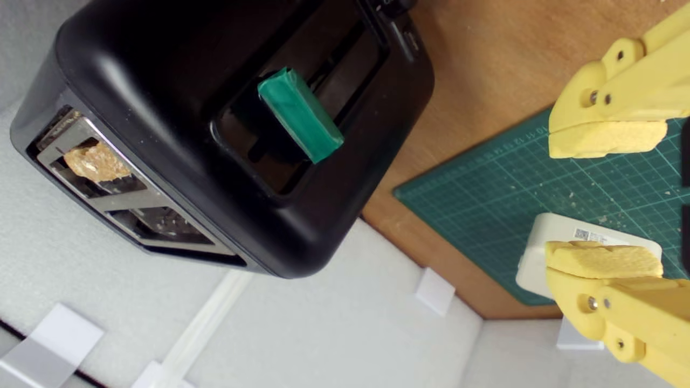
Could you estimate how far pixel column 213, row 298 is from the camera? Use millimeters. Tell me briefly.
The camera is 628 millimeters from pixel column 213, row 298.
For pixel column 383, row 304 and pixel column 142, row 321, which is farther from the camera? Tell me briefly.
Pixel column 383, row 304 lies farther out.
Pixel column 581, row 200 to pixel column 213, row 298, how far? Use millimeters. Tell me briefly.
Around 525 millimeters, point to point.
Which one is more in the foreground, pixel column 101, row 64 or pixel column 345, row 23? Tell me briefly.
Pixel column 101, row 64 is nearer the lens.
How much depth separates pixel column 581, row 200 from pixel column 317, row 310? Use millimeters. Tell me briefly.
Around 222 millimeters, I think.
